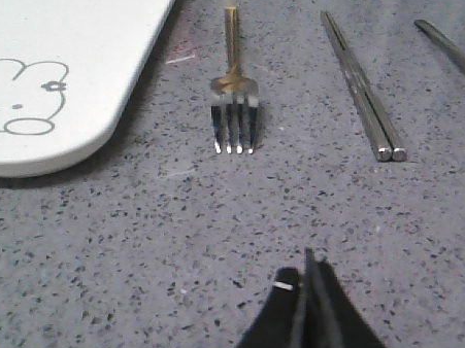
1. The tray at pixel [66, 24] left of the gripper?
Yes
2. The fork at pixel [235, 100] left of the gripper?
Yes
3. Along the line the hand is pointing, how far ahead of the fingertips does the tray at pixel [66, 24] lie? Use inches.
9.1in
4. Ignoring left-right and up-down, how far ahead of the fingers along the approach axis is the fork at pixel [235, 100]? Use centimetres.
13.4cm
